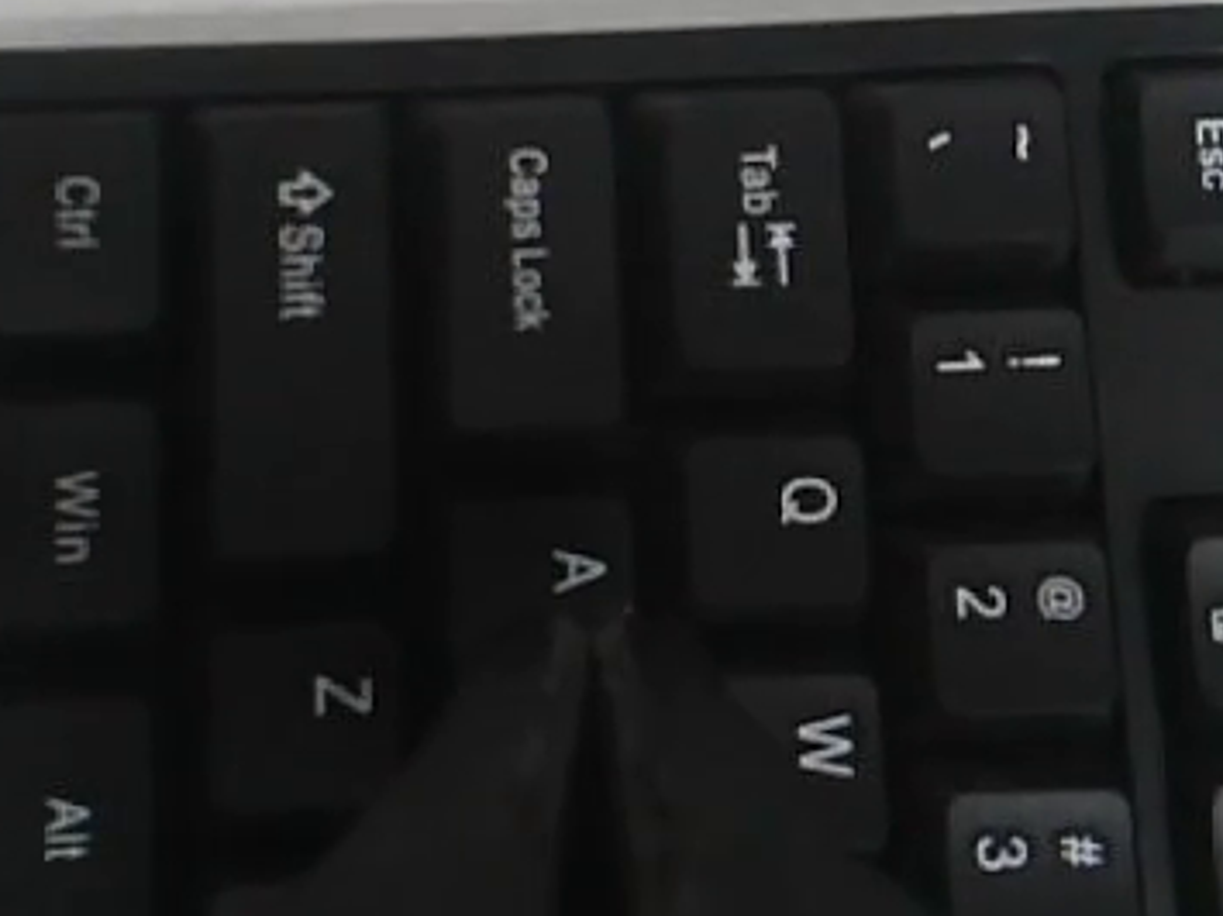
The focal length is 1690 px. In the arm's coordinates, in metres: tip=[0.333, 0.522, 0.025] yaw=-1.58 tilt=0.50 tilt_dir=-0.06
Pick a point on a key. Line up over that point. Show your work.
Key: at (297, 266)
Spot straight below the gripper: (567, 781)
Gap right in the image ≈ -0.023 m
Gap up in the image ≈ 0.042 m
Image right, in the arm's axes = (cos(yaw), sin(yaw)) = (cos(-1.58), sin(-1.58)) = (-0.009, -1.000)
Image up, in the arm's axes = (-sin(yaw), cos(yaw)) = (1.000, -0.009)
Move = gap right × image right + gap up × image up = -0.023 × (-0.009, -1.000) + 0.042 × (1.000, -0.009) = (0.042, 0.023) m
New position = tip + move = (0.333, 0.522) + (0.042, 0.023) = (0.375, 0.545) m
Length of the move = √(0.042² + 0.023²) = 0.048 m
Lined up before the move (within 0.02 m)? 0.048 ≥ 0.02, so no
